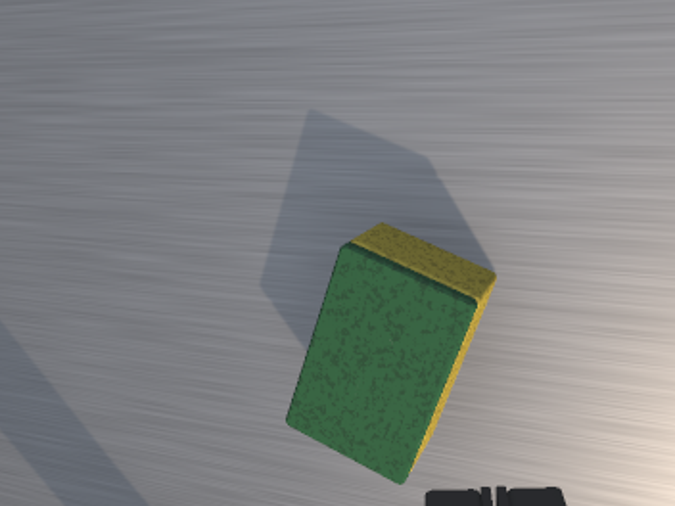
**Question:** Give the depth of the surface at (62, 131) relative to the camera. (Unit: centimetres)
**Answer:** 34.8 centimetres.

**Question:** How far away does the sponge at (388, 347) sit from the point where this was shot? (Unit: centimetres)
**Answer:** 25.5 centimetres.

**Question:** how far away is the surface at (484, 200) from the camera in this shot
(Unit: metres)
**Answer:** 0.265 metres.

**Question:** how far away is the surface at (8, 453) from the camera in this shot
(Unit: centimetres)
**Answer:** 43.1 centimetres.

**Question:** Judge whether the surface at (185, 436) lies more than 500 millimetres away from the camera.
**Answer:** No.

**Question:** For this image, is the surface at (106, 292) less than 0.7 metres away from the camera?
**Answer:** Yes.

